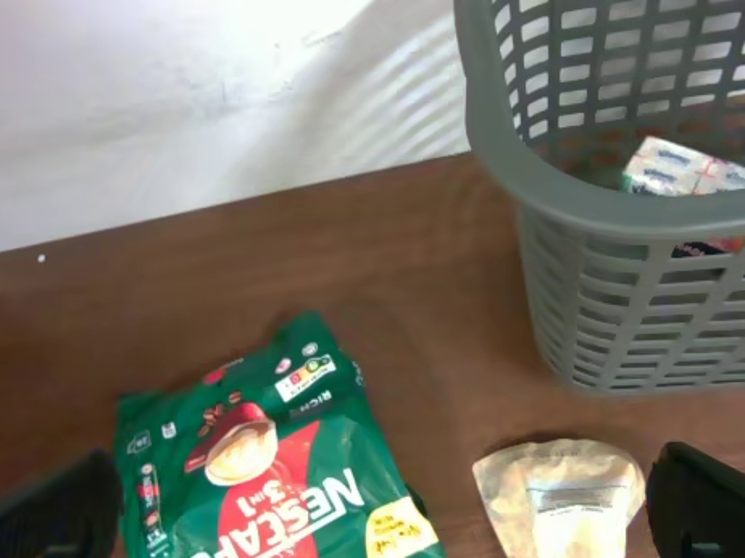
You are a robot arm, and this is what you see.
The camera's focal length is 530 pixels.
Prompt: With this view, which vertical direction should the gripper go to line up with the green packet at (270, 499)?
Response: down

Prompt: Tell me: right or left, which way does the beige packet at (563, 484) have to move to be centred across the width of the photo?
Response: left

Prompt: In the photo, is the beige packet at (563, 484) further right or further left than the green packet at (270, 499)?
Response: right

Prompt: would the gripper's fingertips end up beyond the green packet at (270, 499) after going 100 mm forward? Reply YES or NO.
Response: NO

